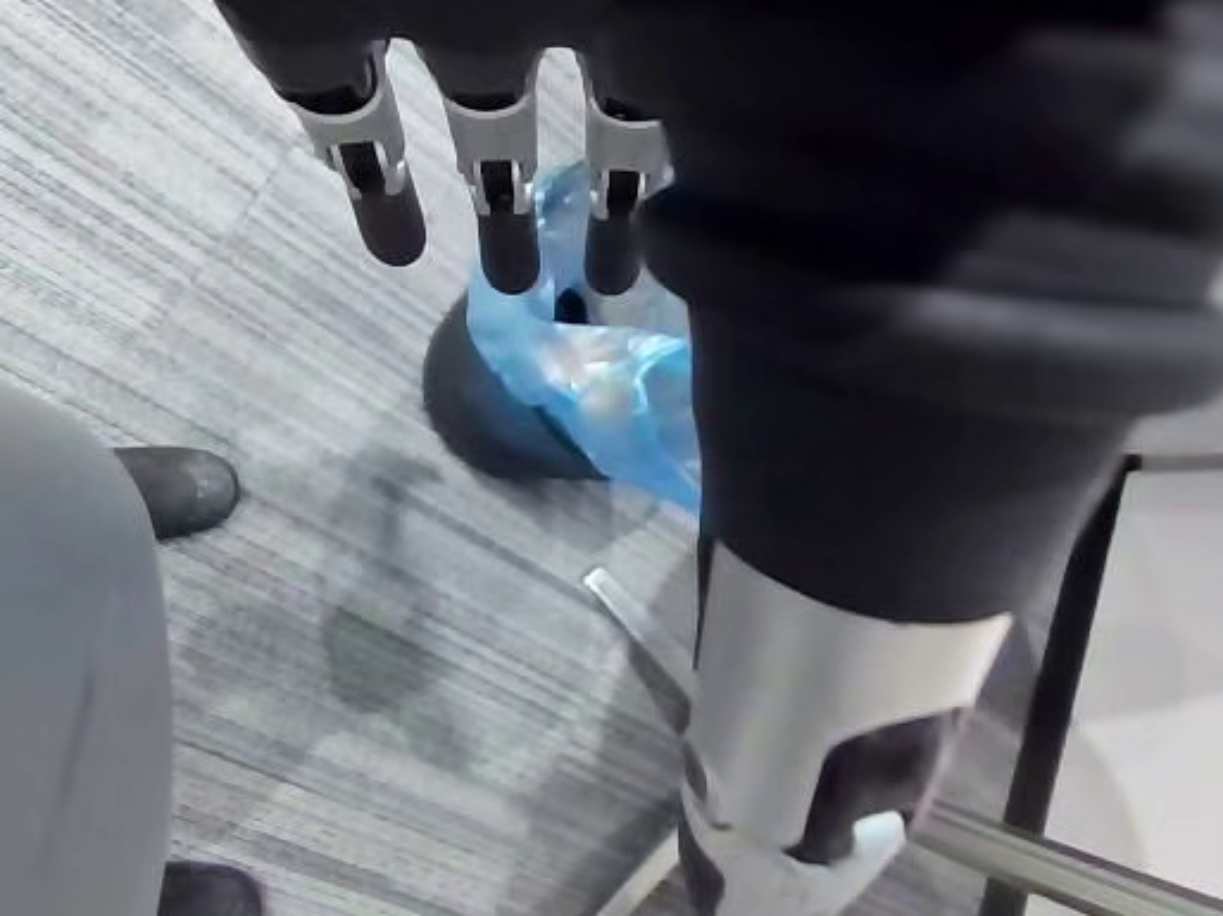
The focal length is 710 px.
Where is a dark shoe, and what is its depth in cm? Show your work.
Pixel: (186, 484)
Opposite edges: (167, 448), (207, 529)
Size in pixels = √((207 − 167)² + (529 − 448)²) = 90 px
Real size ≈ 6.4 cm
Depth = focal length × real size ÷ size in pixels = 710 × 6.4 ÷ 90 = 50.5 cm
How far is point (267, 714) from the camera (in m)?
0.534
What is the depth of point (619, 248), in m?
0.175
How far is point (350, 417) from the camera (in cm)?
58.2
